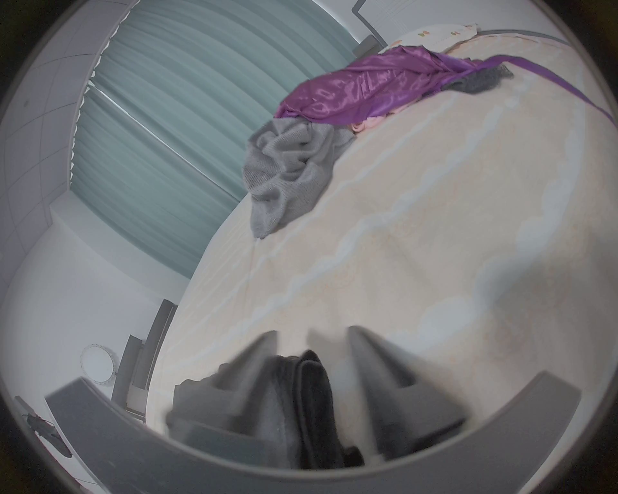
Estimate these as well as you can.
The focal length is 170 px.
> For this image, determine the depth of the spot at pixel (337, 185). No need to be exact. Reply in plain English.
The camera sees the spot at pixel (337, 185) at a depth of 7in.
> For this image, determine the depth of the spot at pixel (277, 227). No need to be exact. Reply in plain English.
The camera sees the spot at pixel (277, 227) at a depth of 10in.
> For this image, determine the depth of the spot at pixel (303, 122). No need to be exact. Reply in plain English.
The camera sees the spot at pixel (303, 122) at a depth of 9in.
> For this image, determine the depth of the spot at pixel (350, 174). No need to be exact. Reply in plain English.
The camera sees the spot at pixel (350, 174) at a depth of 7in.
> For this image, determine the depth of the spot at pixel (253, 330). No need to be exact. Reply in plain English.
The camera sees the spot at pixel (253, 330) at a depth of 6in.
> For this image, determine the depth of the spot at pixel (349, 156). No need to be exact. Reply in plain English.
The camera sees the spot at pixel (349, 156) at a depth of 8in.
